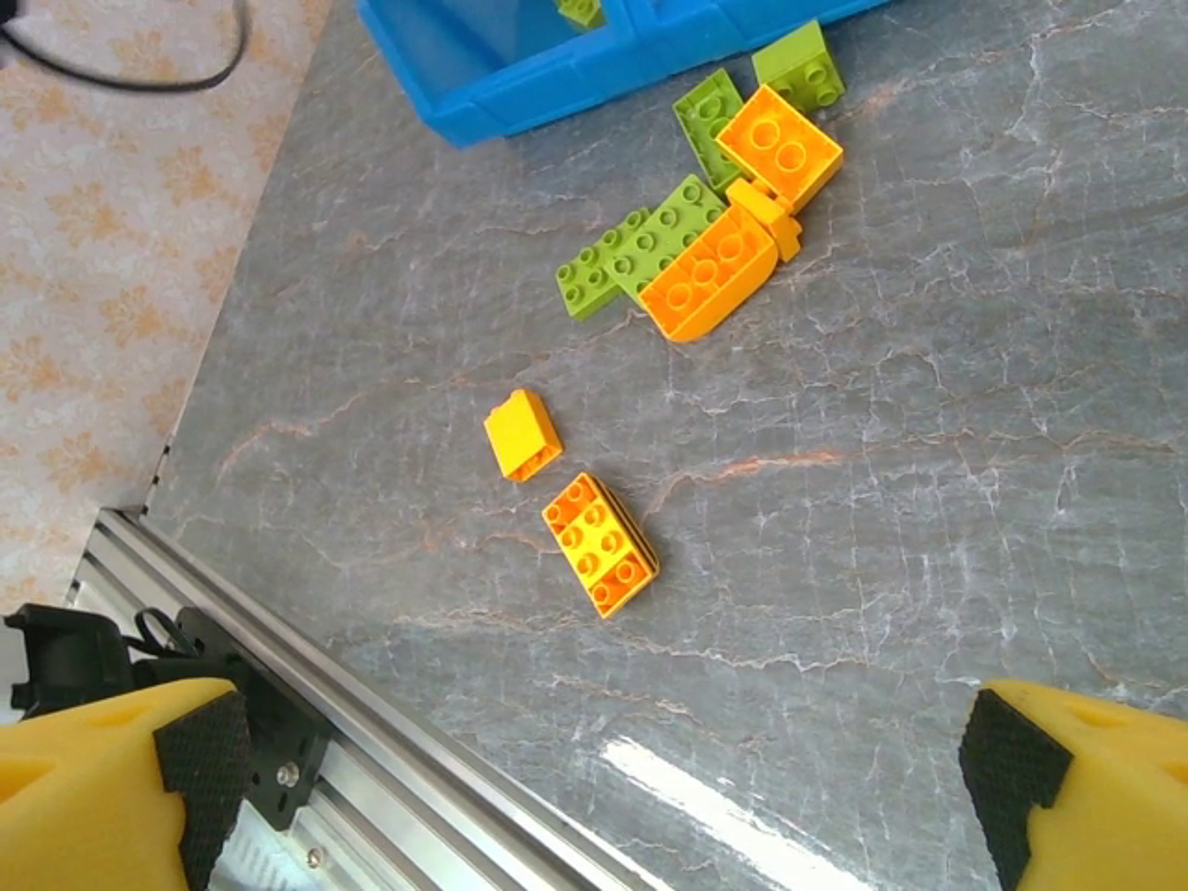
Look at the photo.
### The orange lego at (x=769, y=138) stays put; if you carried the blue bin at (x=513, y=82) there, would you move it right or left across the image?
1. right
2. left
1. right

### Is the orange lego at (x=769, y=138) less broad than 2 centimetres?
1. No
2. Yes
1. No

